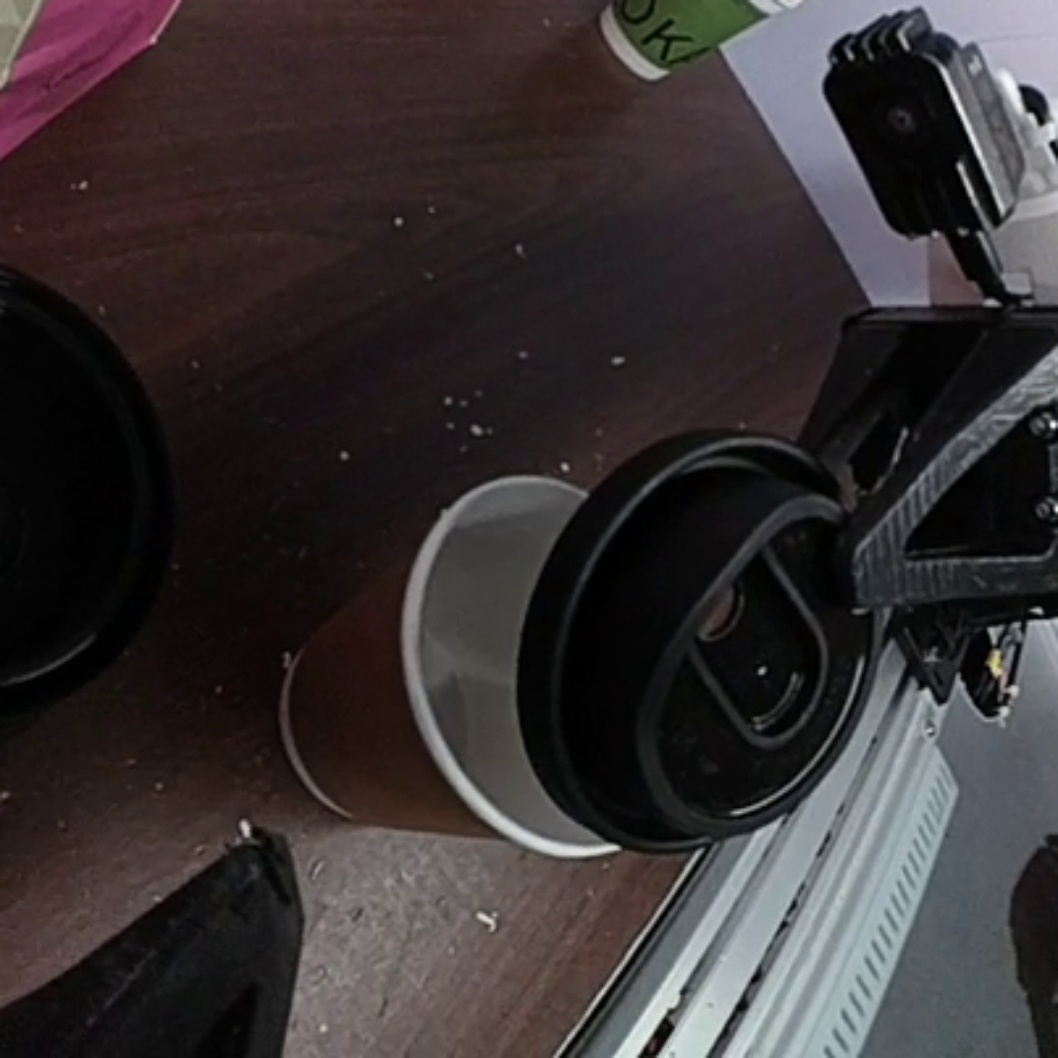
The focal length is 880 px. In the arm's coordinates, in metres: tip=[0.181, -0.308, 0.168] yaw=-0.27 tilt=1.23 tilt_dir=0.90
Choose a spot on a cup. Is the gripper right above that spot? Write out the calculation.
Cup: at (400, 697)
Where the gripper would land: (199, 909)
Gap right in the picture ~ 0.006 m
Gap up in the picture ~ 0.045 m
Picture right, in the arm's axes = (cos(yaw), sin(yaw)) = (cos(-0.27), sin(-0.27)) = (0.964, -0.267)
Picture up, in the arm's axes = (-sin(yaw), cos(yaw)) = (0.267, 0.964)
Move = gap right * picture right + gap up * picture up = 0.006 * (0.964, -0.267) + 0.045 * (0.267, 0.964) = (0.018, 0.042) m
New position = tip + move = (0.181, -0.308) + (0.018, 0.042) = (0.199, -0.266) m
Length of the move = sqrt(0.018**2 + 0.042**2) = 0.046 m
Lined up (within 0.02 m)? 0.046 >= 0.02, so no
